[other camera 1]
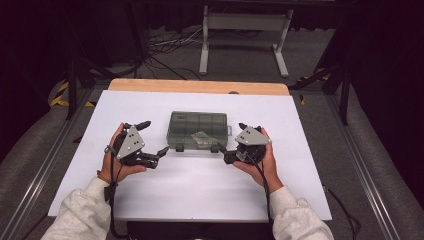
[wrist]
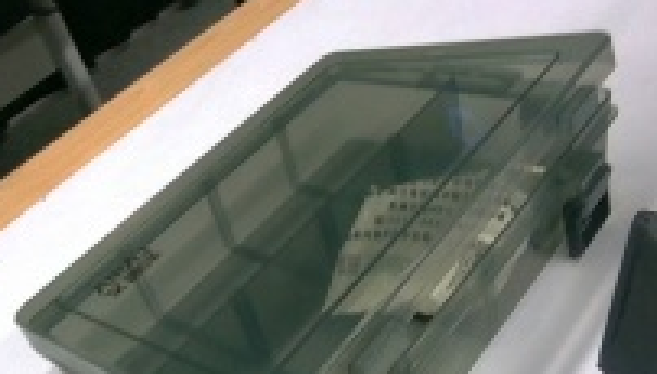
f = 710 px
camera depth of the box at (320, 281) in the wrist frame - 0.271 m
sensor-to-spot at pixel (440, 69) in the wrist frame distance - 0.311 m
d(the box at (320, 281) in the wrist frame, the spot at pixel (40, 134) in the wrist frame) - 2.027 m
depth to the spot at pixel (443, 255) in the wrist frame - 0.204 m
